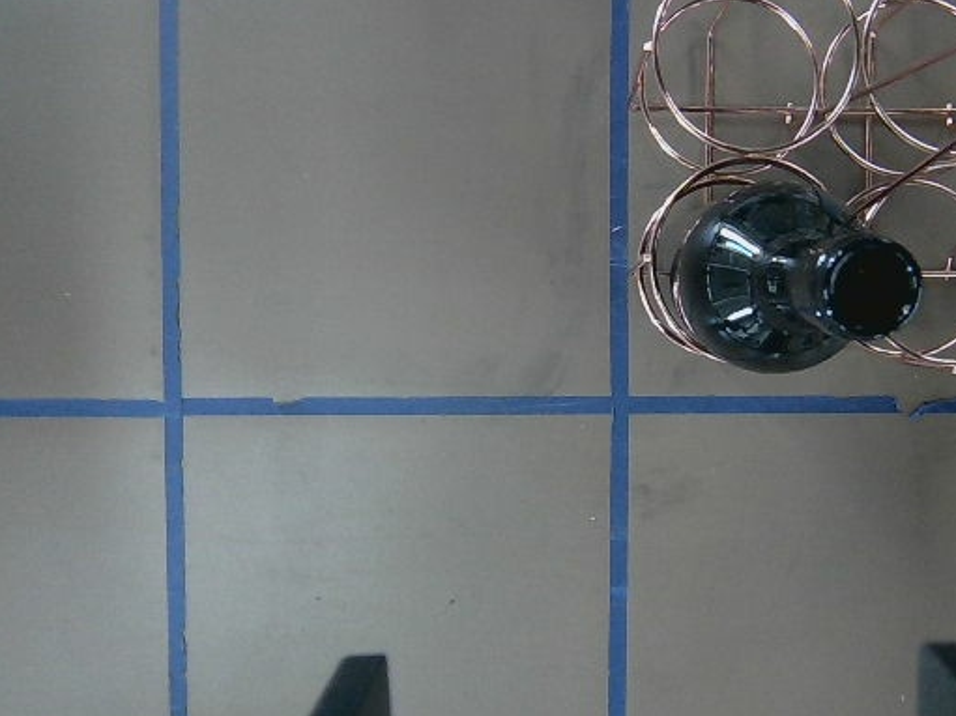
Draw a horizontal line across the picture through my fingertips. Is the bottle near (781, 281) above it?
yes
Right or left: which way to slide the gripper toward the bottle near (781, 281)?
right
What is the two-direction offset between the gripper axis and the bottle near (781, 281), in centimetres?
right 5.1, up 6.9
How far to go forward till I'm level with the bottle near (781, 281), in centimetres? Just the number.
12.3
